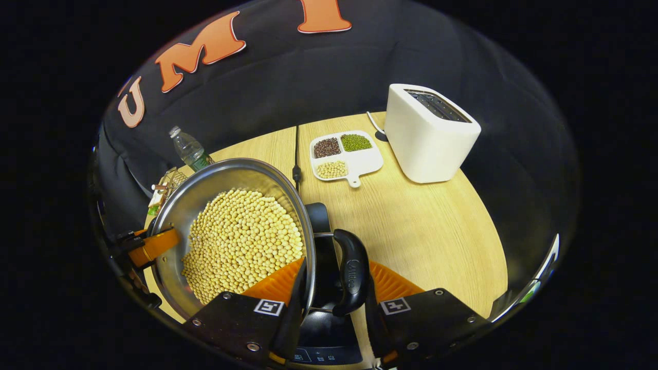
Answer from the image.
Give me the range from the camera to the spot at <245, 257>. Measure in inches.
6.7 in.
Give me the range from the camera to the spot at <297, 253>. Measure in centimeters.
16.4 cm.
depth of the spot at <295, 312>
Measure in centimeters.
6.7 cm.
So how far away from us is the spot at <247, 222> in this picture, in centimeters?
19.7 cm.
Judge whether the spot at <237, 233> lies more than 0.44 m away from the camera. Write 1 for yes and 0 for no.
0
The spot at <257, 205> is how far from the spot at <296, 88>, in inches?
17.5 in.
